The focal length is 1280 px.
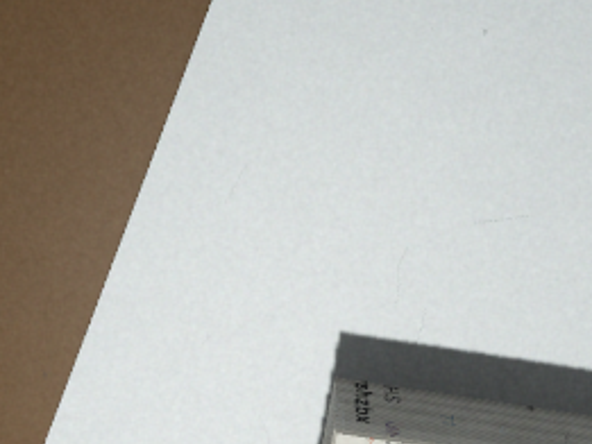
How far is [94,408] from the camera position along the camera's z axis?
338mm

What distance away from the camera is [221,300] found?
32.3 centimetres

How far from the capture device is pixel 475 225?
1.023 ft

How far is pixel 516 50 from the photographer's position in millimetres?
292

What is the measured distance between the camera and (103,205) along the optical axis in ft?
1.029

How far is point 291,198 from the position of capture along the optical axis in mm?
310

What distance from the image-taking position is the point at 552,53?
292 mm

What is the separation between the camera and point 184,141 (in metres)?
0.305
